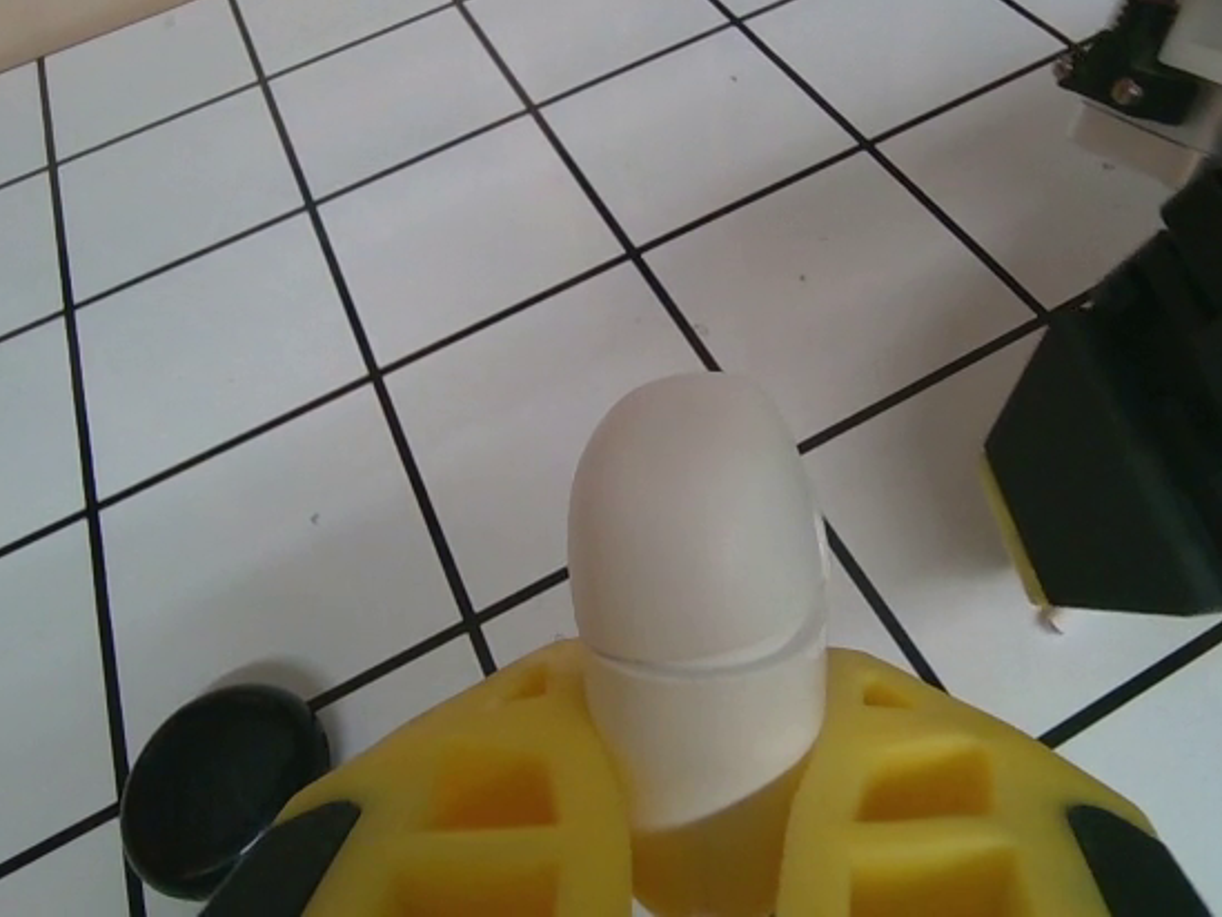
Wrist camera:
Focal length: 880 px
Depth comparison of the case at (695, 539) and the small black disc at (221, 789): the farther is the small black disc.
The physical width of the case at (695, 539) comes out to twenty millimetres.
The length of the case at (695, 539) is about thirty-four millimetres.
